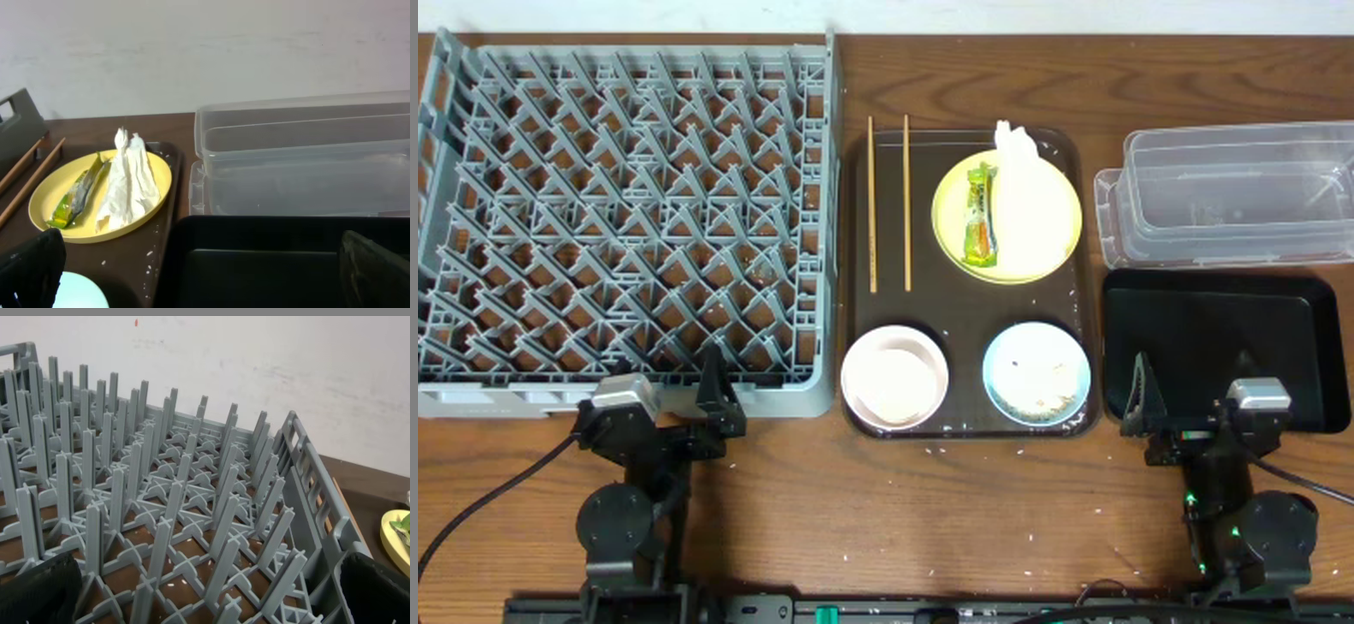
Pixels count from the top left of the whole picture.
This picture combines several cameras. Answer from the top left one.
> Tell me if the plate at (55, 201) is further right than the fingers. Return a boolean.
false
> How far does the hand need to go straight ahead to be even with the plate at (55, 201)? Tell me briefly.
0.234 metres ahead.
